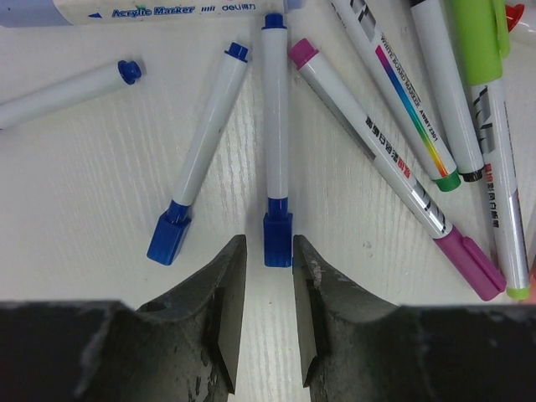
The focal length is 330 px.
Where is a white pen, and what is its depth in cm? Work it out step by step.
Location: (173, 222)
Opposite edges: (159, 261), (241, 46)
Span in the image = √((241 - 159)² + (261 - 46)²) = 230 px
True span ≈ 10.2 cm
Distance from the camera = focal length × true span / span in the image = 330 × 10.2 / 230 = 14.6 cm
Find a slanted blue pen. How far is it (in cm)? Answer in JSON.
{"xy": [278, 219], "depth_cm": 14.3}
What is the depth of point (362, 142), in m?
0.130
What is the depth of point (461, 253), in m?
0.140
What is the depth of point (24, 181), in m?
0.160
